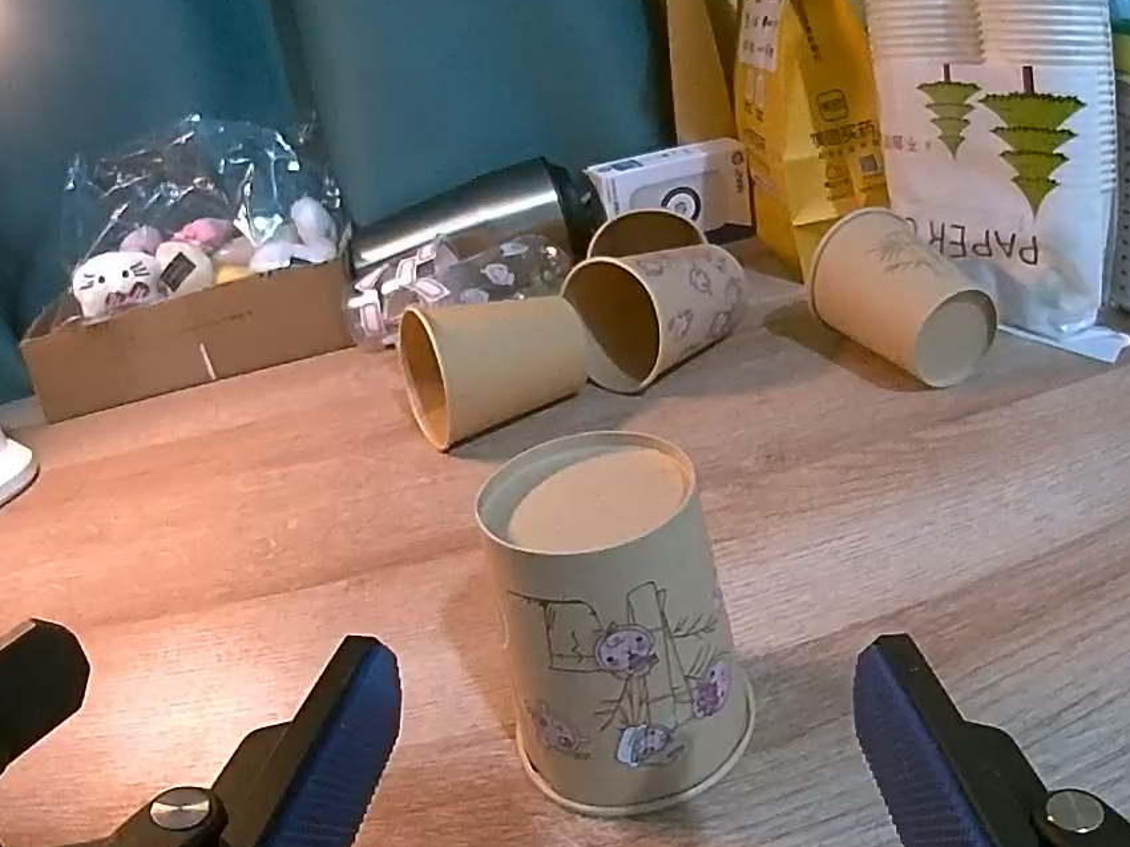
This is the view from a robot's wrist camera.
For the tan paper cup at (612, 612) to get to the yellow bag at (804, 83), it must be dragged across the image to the right.
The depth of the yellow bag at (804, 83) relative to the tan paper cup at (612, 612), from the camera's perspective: farther.
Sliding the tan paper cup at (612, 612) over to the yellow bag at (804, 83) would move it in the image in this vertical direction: up.
